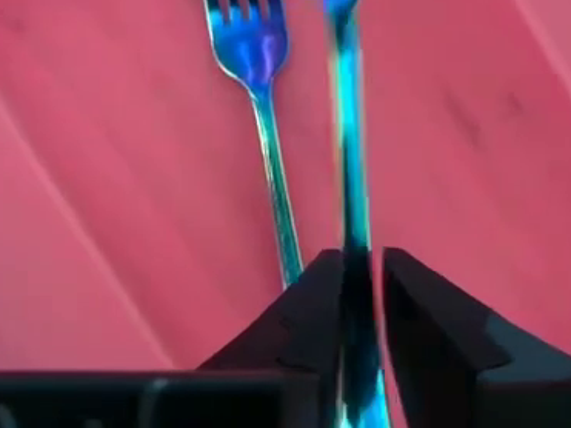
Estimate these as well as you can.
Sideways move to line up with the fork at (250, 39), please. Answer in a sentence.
The off-center distance of the fork at (250, 39) from the gripper centerline is 3.4 centimetres left.
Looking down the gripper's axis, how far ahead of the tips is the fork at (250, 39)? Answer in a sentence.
Along where the gripper points, the separation between its tips and the fork at (250, 39) is 7.1 centimetres.
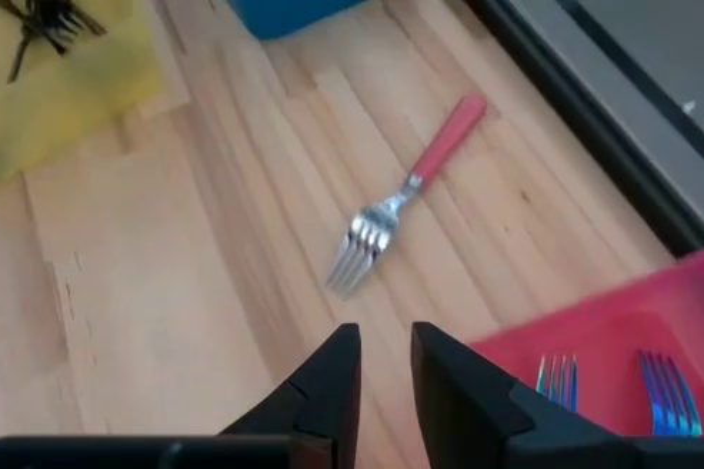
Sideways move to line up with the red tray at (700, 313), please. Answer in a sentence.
The off-center distance of the red tray from the gripper centerline is 20.0 centimetres right.
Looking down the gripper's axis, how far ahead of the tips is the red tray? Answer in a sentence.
Along where the gripper points, the separation between its tips and the red tray is 15.0 centimetres.
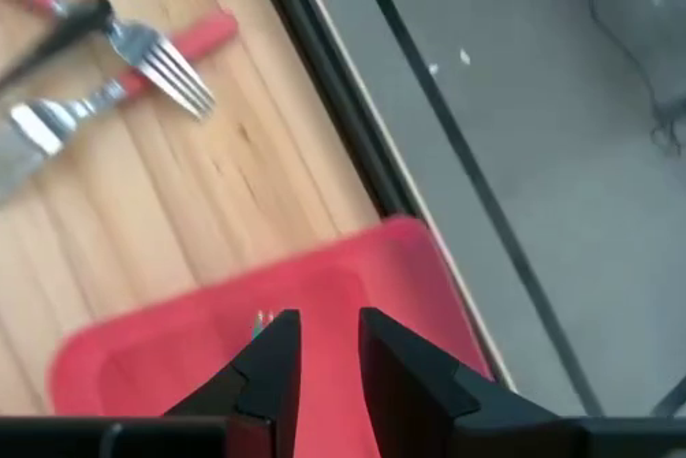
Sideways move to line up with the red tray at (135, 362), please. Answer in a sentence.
The off-center distance of the red tray from the gripper centerline is 9.1 centimetres left.
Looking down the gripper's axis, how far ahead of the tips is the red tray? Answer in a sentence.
Along where the gripper points, the separation between its tips and the red tray is 9.6 centimetres.
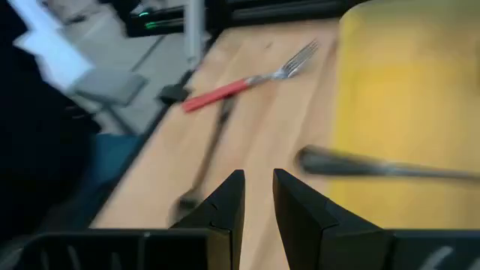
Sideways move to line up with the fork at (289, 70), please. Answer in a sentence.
The off-center distance of the fork at (289, 70) from the gripper centerline is 5.4 centimetres right.
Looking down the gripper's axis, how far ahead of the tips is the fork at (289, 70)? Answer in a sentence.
Along where the gripper points, the separation between its tips and the fork at (289, 70) is 22.5 centimetres.
